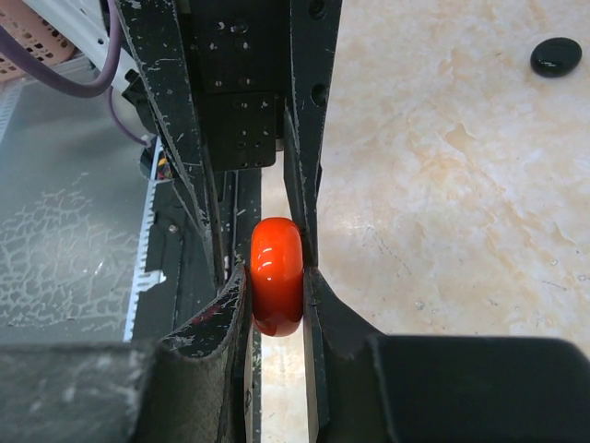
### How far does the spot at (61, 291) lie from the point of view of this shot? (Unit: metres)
0.472

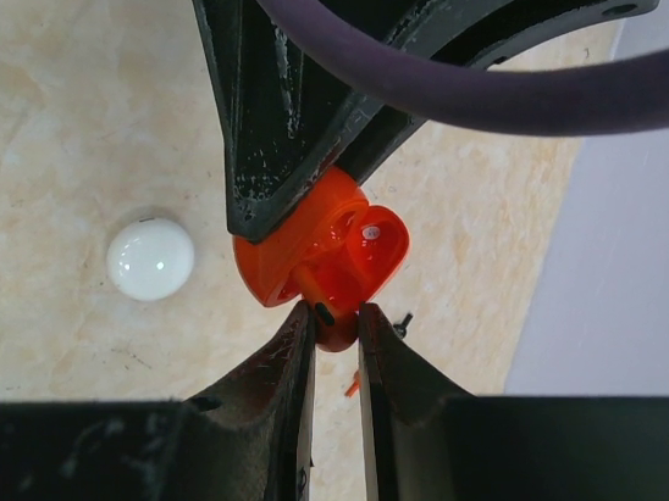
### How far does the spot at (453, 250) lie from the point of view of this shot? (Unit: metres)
0.527

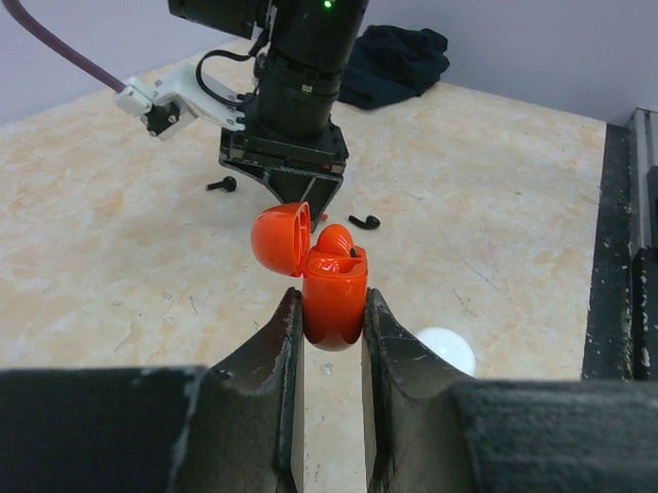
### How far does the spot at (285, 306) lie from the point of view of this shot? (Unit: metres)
0.116

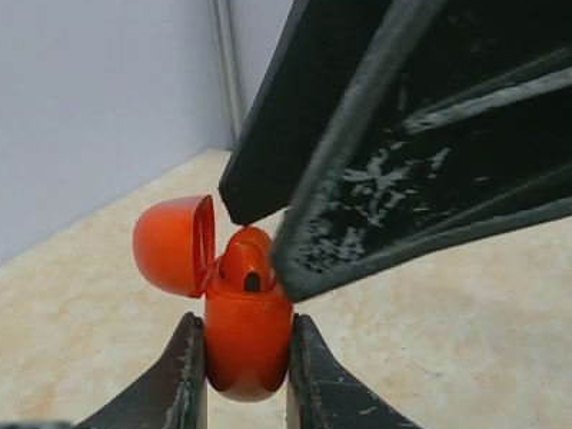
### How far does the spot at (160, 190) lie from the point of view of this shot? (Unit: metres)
0.824

